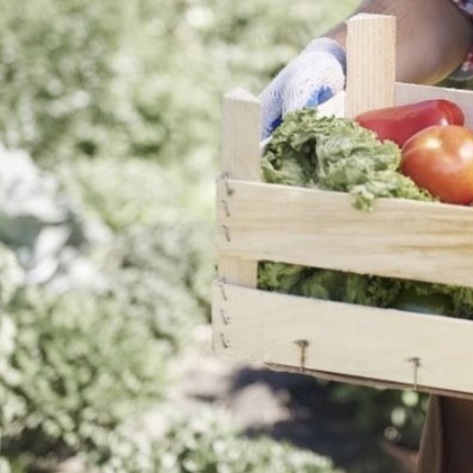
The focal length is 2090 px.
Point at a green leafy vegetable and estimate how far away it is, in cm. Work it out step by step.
Position in the image: (364, 181)
Edges: (284, 116), (469, 319)
Apparent size = √((469 − 284)² + (319 − 116)²) = 275 px
Real size ≈ 18.6 cm
Distance = focal length × real size / apparent size = 2090 × 18.6 / 275 = 141.4 cm
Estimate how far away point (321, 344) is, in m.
1.402
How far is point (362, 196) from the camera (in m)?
1.364
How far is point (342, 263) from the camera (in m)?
1.381
